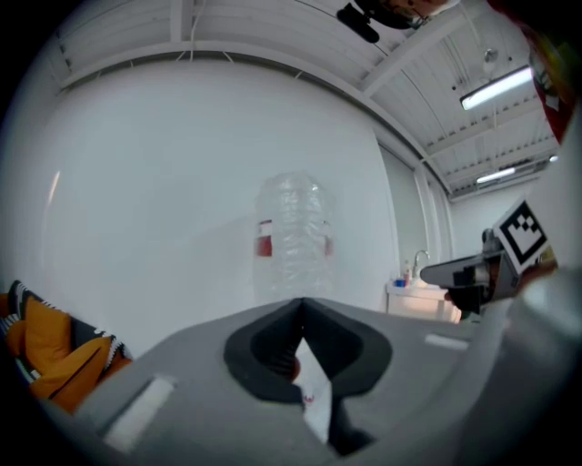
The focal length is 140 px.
Q: What depth does the camera see the spot at pixel (x=314, y=348) at in inches? Use a full sentence.
A: The camera is separated from the spot at pixel (x=314, y=348) by 3.3 inches.
Q: Would you say the spot at pixel (x=329, y=317) is behind the spot at pixel (x=246, y=168), depth-wise, from the camera's view?
A: no
Q: Which sits further from the lens, the spot at pixel (x=414, y=295) or the spot at pixel (x=335, y=121)? Use a full sentence.
A: Between the spot at pixel (x=335, y=121) and the spot at pixel (x=414, y=295), the greater distance from the camera belongs to the spot at pixel (x=335, y=121).
Q: How far away does the spot at pixel (x=279, y=266) sit from the point where this was shot in inches? Use a full sentence.
A: From where the picture was taken, the spot at pixel (x=279, y=266) is about 13.3 inches away.
